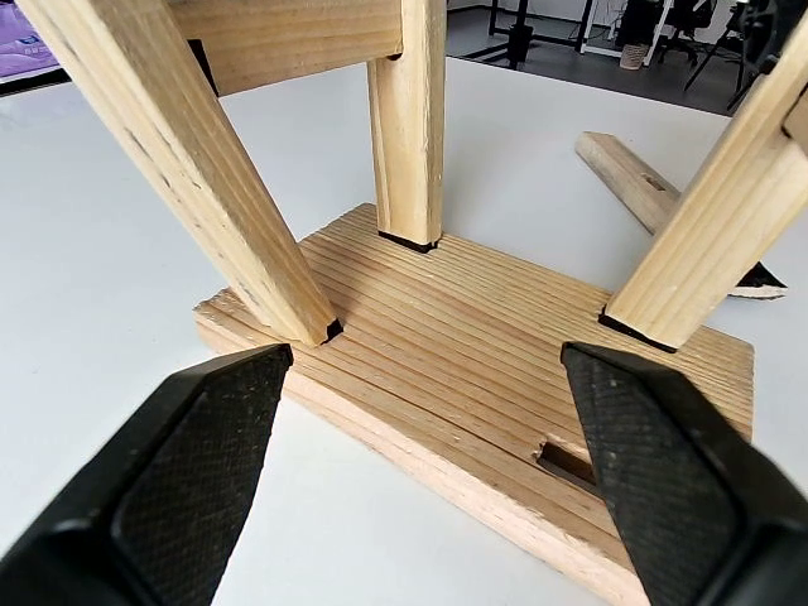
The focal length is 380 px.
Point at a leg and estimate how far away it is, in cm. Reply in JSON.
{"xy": [116, 47], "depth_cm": 8.7}
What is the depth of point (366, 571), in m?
0.136
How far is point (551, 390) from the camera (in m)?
0.162
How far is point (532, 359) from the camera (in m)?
0.174
